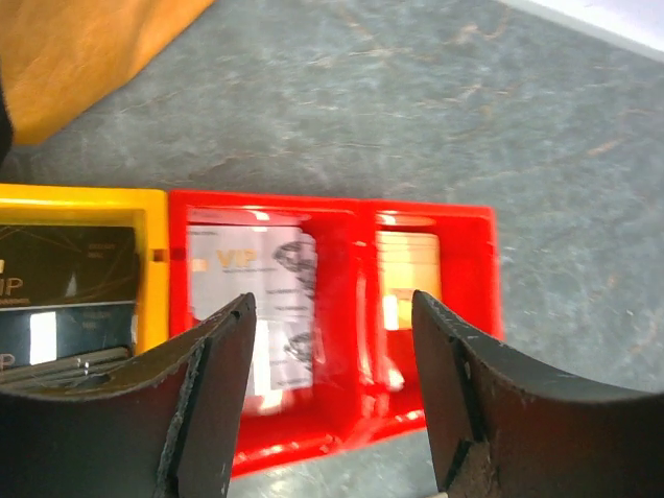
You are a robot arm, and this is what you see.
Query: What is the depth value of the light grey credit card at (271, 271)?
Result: The camera is 30.0 cm from the light grey credit card at (271, 271).
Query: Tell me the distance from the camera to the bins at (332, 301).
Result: Depth: 28.9 cm.
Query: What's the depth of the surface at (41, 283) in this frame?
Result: It's 24.0 cm away.
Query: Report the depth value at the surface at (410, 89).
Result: I'd say 39.7 cm.
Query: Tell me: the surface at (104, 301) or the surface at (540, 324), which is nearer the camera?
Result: The closer one is the surface at (104, 301).
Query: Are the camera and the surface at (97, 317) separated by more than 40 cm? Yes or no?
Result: No
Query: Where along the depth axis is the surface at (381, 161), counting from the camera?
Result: Approximately 37.5 cm.
